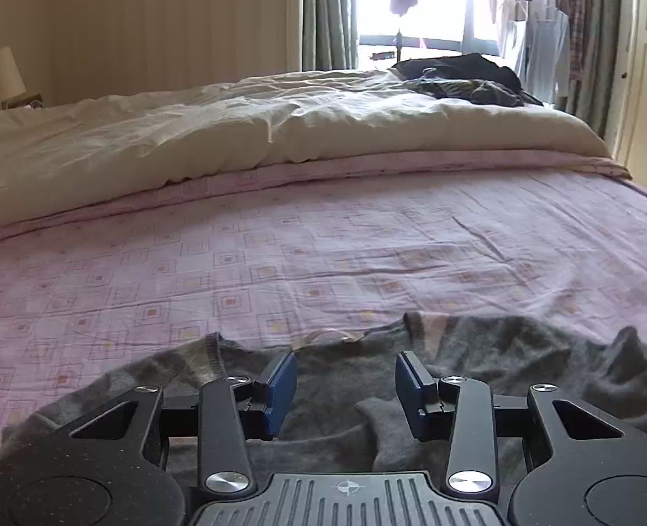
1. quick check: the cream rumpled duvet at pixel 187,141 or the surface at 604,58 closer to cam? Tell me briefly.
The cream rumpled duvet at pixel 187,141 is the nearer one.
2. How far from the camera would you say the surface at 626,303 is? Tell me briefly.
Roughly 34.7 cm from the viewpoint.
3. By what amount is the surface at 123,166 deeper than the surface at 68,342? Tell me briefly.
Something like 23.0 cm.
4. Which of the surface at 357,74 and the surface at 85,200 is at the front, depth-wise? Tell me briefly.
The nearer one is the surface at 85,200.
